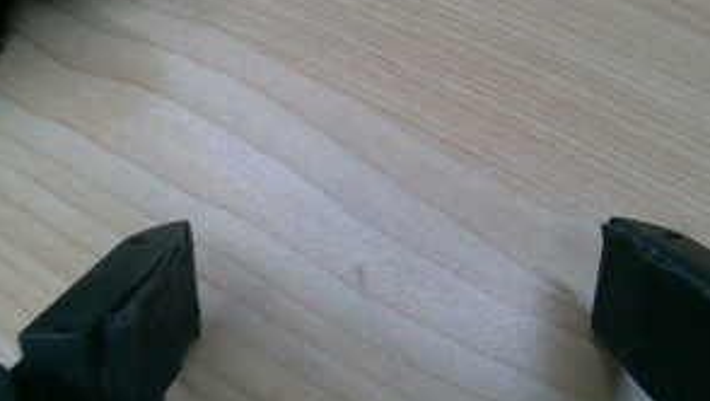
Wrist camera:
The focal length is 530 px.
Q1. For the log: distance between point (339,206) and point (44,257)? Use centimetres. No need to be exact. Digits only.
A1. 6

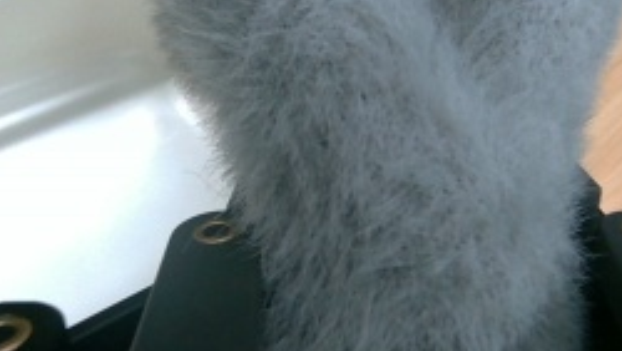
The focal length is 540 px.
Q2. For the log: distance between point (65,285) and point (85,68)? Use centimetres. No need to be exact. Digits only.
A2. 10

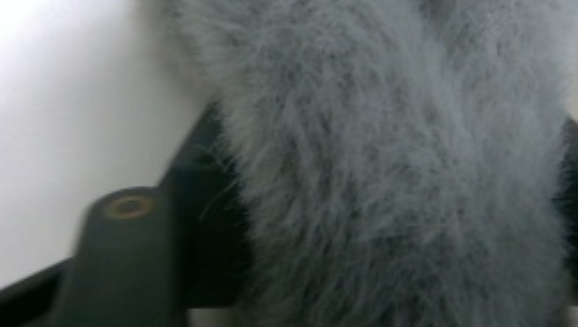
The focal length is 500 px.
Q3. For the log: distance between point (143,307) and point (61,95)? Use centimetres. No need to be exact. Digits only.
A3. 8

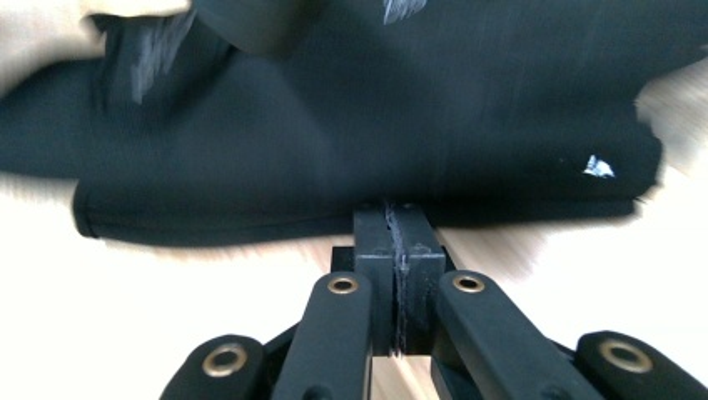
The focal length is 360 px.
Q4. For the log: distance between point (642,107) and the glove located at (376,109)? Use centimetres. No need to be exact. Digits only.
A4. 8

